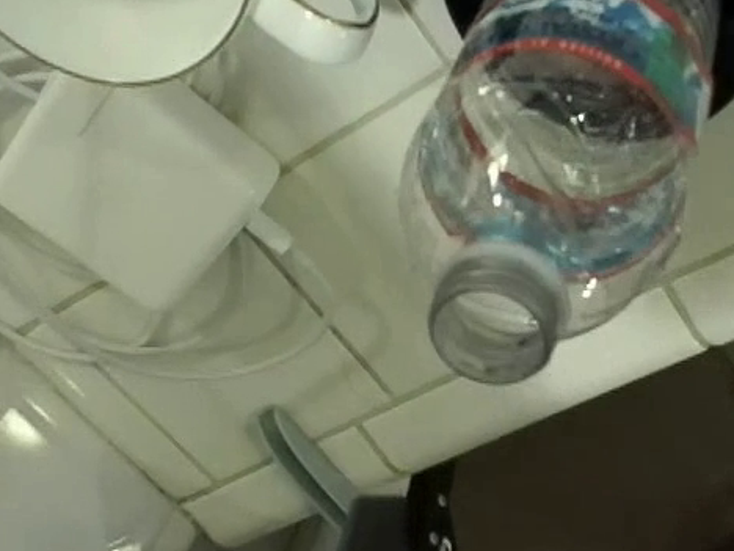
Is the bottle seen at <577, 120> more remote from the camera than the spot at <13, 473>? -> no
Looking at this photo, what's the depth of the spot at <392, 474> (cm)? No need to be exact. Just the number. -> 52
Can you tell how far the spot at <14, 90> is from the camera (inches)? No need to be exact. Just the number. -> 17
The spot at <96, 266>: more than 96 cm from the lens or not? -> no
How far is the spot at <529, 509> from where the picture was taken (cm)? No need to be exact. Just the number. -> 169
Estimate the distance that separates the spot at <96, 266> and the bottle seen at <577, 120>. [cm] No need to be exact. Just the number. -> 23
